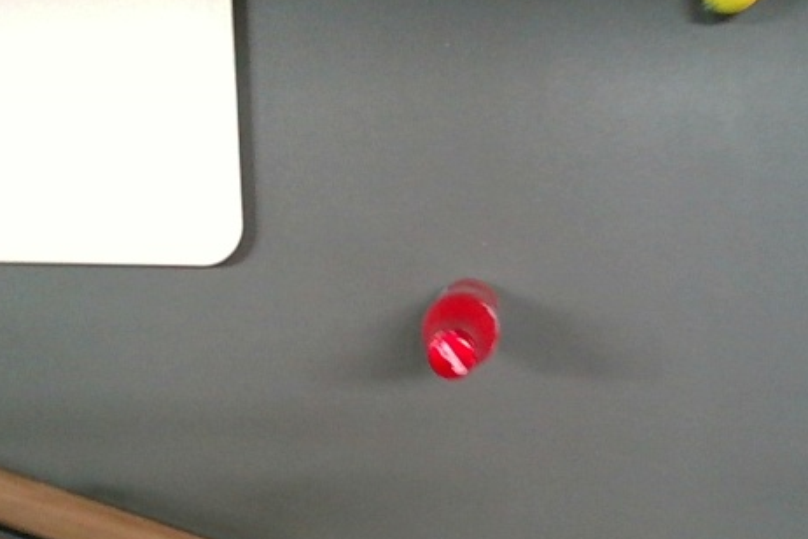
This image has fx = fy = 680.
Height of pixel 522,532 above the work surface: 0.0 inches
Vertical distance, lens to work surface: 21.6 inches
